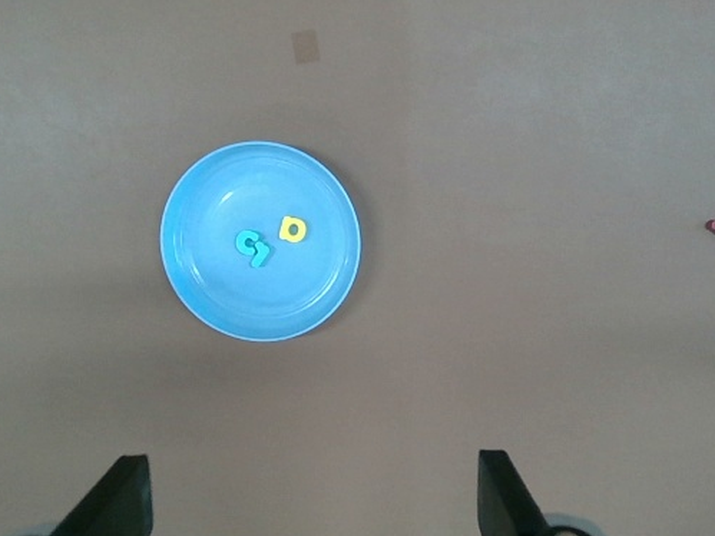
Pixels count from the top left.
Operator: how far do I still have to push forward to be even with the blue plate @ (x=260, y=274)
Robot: About 0.408m
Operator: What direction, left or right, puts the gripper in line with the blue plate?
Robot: Left
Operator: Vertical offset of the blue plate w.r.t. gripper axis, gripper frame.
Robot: 0.007m up
